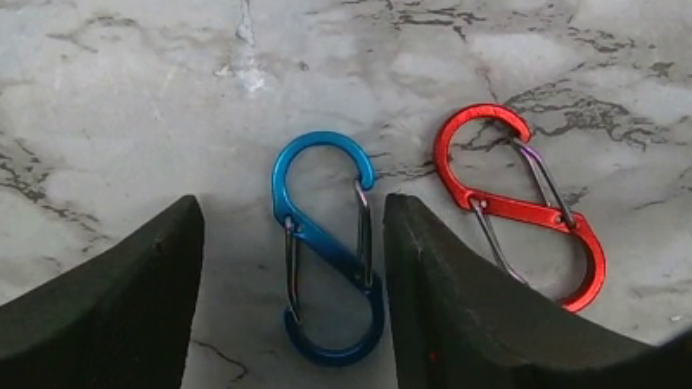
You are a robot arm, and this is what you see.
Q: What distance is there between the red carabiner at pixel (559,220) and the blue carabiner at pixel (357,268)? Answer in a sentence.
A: That's roughly 46 mm.
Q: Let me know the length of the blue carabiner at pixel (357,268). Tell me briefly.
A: Somewhere around 53 mm.
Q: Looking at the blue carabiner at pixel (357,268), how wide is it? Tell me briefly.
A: Looks like 19 mm.
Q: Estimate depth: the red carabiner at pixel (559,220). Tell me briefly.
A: Looks like 149 mm.
